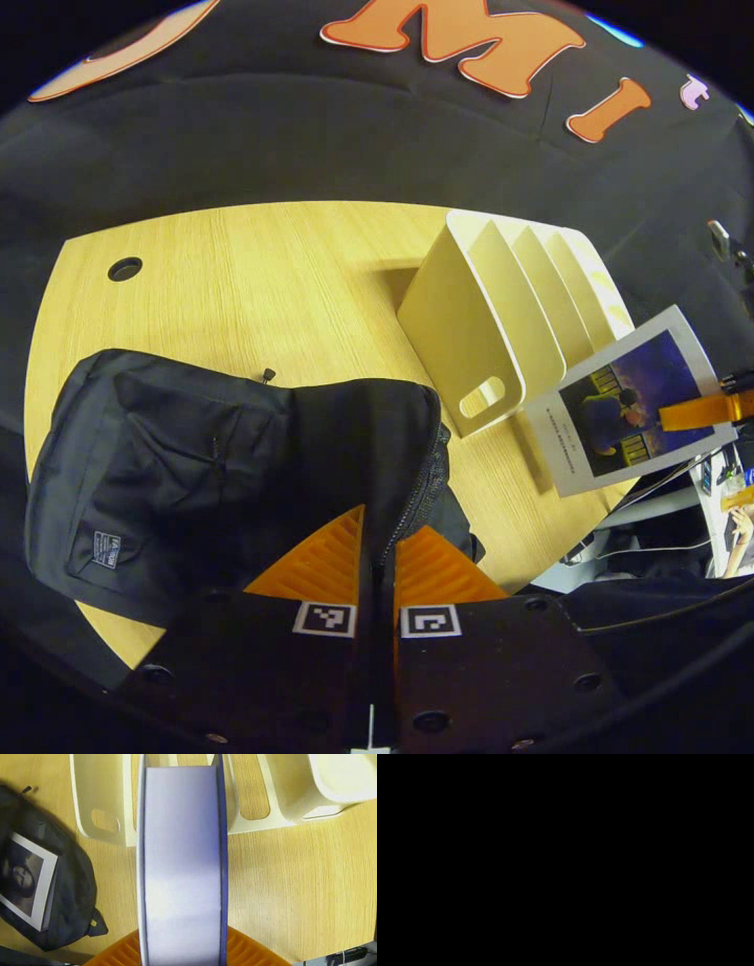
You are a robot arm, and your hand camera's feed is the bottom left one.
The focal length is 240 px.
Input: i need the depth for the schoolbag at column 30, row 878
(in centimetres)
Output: 33 cm
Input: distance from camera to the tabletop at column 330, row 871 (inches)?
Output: 12 in
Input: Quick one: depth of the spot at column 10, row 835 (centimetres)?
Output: 34 cm
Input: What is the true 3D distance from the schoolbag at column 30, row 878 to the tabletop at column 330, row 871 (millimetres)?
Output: 480 mm
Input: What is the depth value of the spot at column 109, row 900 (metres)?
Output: 0.36 m
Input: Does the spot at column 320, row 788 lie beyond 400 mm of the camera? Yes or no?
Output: No
